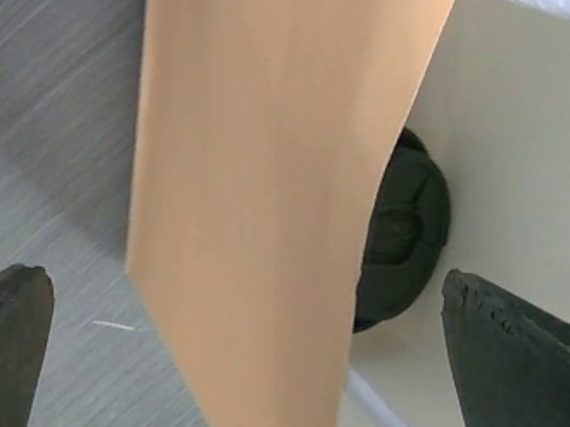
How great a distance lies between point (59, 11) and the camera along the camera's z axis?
1.139 ft

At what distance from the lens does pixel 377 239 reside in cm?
28.3

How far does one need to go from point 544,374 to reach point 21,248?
327 mm

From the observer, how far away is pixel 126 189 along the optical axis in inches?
15.00

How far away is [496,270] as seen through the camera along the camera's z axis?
0.881 ft

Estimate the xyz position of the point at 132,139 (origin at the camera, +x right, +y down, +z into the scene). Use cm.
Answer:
(-8.5, -4.1, 37.5)

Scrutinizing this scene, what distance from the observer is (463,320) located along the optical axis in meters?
0.14

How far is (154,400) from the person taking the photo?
0.42 m

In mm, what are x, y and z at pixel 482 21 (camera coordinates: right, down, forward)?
(78, -76, 270)

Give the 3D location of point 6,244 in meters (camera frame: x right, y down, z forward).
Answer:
(-0.153, 0.017, 0.367)

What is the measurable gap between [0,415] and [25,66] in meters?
0.27

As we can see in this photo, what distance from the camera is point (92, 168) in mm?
372

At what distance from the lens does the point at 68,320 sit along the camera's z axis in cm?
38.8

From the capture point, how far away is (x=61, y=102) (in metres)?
0.36

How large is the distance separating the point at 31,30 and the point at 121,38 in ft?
0.15

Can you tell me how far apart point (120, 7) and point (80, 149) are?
79 millimetres
